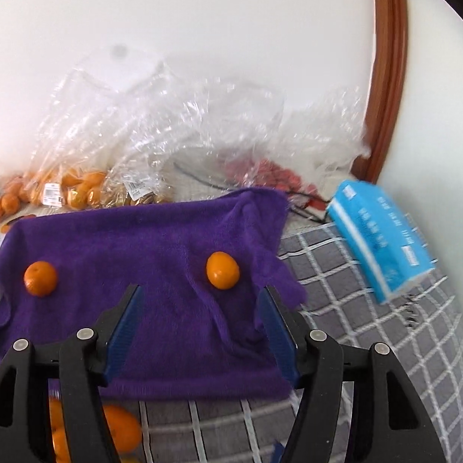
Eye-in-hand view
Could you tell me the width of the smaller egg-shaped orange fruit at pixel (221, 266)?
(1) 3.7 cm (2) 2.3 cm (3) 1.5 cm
1
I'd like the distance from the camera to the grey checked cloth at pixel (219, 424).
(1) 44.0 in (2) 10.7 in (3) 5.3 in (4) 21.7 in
3
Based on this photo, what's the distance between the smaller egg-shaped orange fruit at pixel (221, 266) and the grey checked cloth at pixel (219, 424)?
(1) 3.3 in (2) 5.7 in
2
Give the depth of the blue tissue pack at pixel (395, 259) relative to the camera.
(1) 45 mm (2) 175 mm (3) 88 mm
2
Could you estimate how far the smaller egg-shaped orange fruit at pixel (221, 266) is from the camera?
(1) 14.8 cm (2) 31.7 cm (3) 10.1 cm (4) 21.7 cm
4
